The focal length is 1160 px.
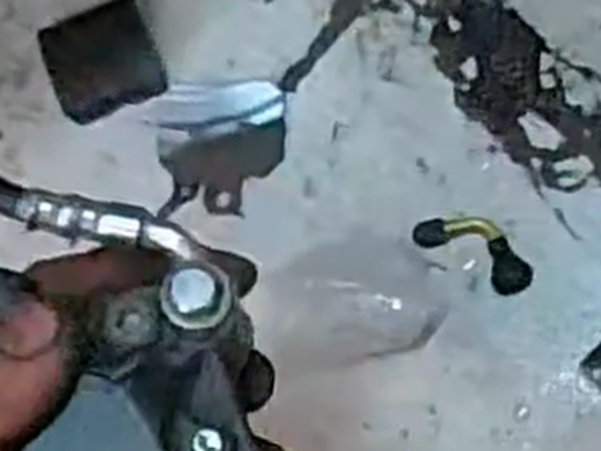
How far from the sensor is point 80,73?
1.666 ft

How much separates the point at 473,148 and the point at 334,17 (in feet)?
0.27

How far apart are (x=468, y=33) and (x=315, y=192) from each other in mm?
91

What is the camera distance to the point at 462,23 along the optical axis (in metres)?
0.48

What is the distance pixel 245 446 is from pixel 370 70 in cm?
25.2

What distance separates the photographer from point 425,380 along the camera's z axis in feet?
1.48

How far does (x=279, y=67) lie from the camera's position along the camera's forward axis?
19.39 inches

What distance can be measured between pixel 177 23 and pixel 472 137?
0.435 feet

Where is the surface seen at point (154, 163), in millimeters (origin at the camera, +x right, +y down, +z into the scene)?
(-58, -25, 494)

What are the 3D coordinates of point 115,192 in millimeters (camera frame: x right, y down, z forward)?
(-74, -13, 497)

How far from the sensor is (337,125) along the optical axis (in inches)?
19.00

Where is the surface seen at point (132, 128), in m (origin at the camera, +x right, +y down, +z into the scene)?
(-0.067, -0.039, 0.499)

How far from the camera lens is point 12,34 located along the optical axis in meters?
0.52

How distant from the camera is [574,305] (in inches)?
17.58

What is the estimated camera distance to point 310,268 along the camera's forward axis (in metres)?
0.47

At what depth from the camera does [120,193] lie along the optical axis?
495 mm
